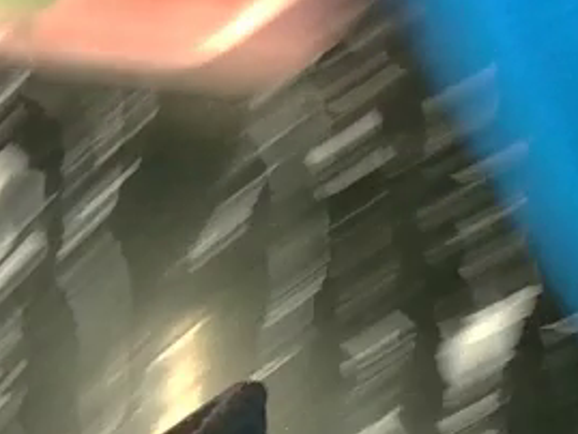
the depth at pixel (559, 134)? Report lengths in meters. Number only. 0.280
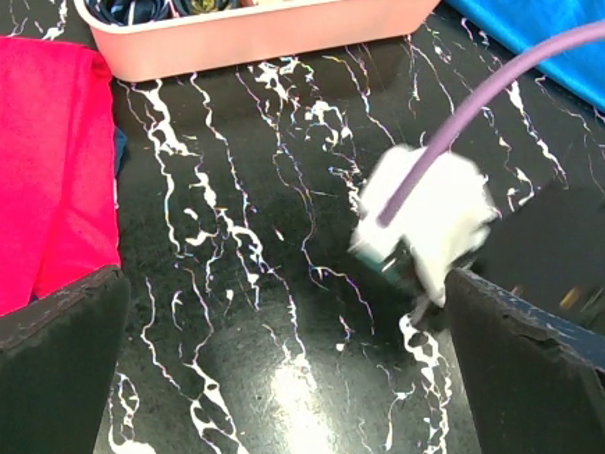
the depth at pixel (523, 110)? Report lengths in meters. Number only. 0.500
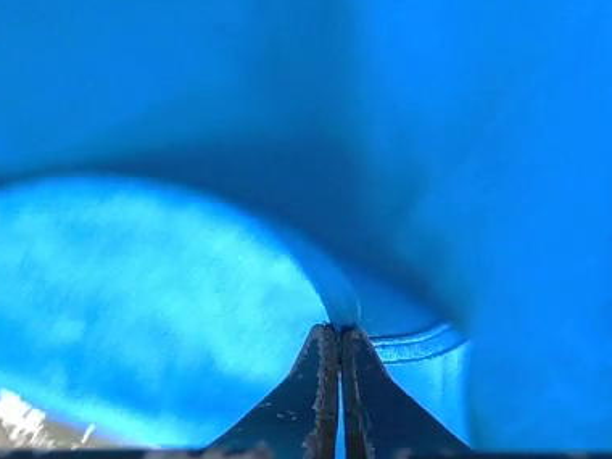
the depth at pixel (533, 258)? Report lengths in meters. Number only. 0.192
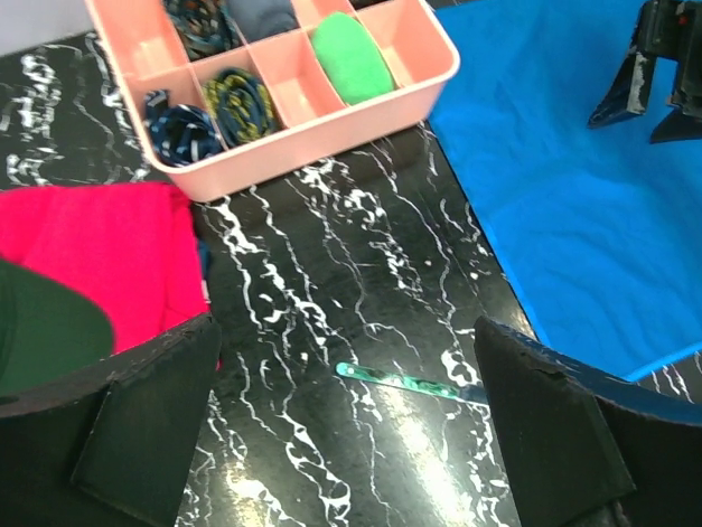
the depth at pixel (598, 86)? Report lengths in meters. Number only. 0.530
